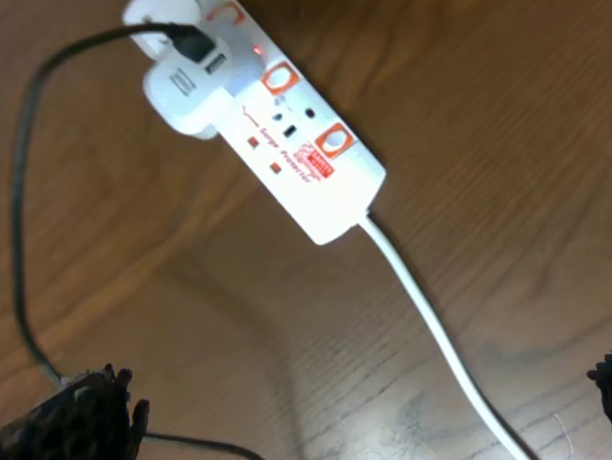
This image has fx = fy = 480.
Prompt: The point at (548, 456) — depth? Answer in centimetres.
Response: Approx. 30.8 cm

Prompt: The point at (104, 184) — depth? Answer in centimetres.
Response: Approx. 35.7 cm

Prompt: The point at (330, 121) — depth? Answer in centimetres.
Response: Approx. 30.6 cm

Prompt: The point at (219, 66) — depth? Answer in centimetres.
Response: Approx. 27.8 cm

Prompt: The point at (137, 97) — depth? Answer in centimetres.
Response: Approx. 35.0 cm

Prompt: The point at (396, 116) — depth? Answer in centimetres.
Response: Approx. 32.0 cm

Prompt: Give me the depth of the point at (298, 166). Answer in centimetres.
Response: Approx. 30.5 cm

